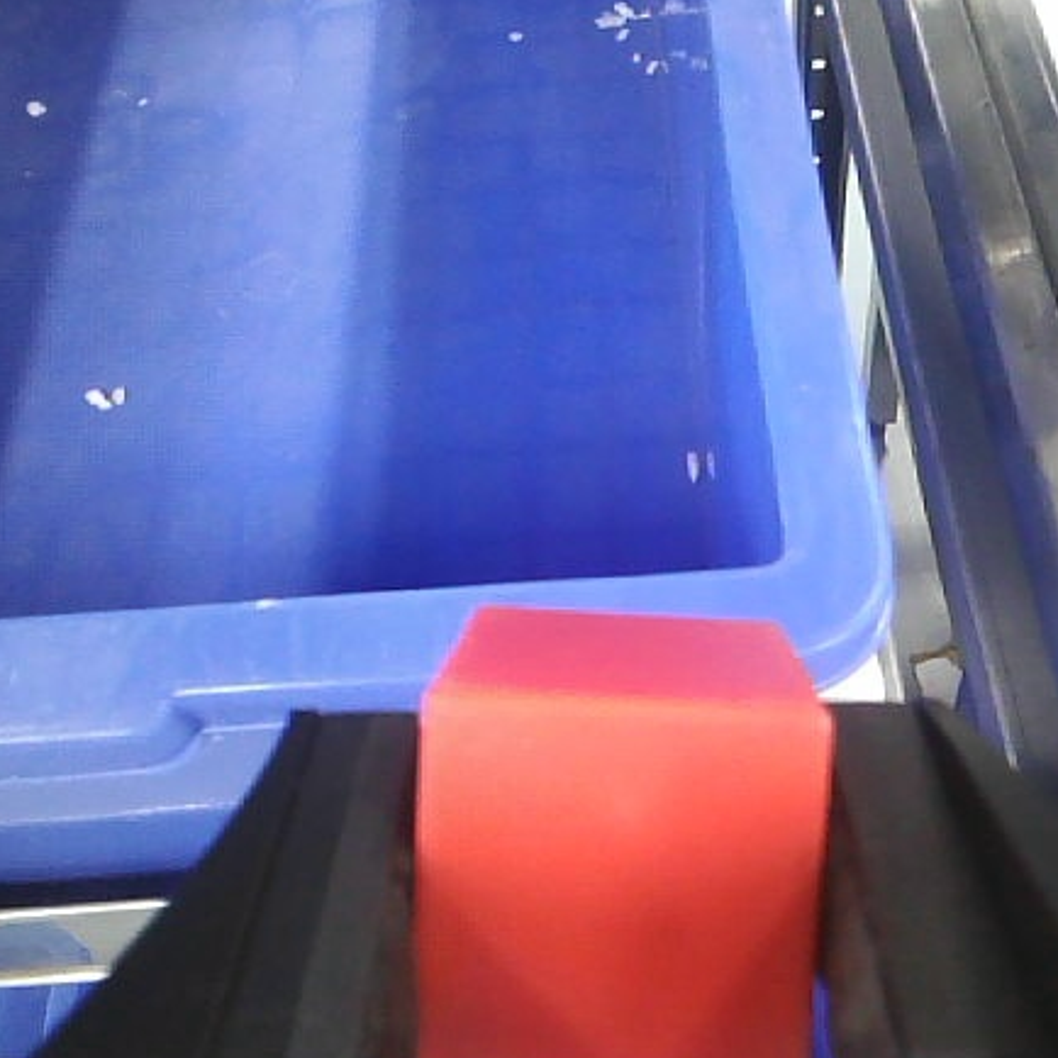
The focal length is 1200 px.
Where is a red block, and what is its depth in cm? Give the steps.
Pixel: (622, 842)
Edges: (416, 844), (822, 859)
Apparent span = sqrt((822 - 416)^2 + (859 - 844)^2) = 406 px
Actual span: about 3.2 cm
Distance from the camera = focal length * actual span / apparent span = 1200 * 3.2 / 406 = 9.5 cm
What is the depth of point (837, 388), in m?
0.213
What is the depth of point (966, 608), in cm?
42.1
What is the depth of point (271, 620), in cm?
19.7
